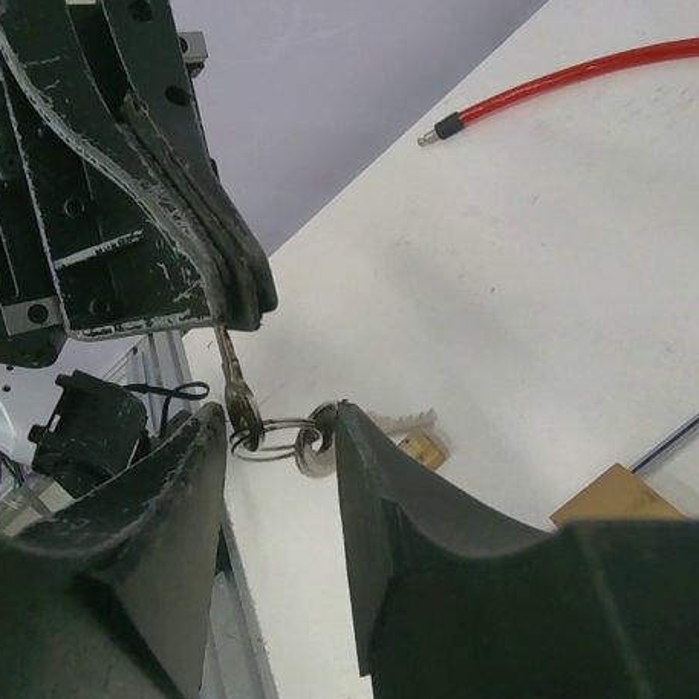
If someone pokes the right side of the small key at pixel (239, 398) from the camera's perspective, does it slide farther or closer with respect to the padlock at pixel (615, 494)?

farther

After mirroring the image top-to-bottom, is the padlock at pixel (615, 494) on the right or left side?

right

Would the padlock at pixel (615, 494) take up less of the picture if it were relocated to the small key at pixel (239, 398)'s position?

no

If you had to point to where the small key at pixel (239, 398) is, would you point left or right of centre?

left

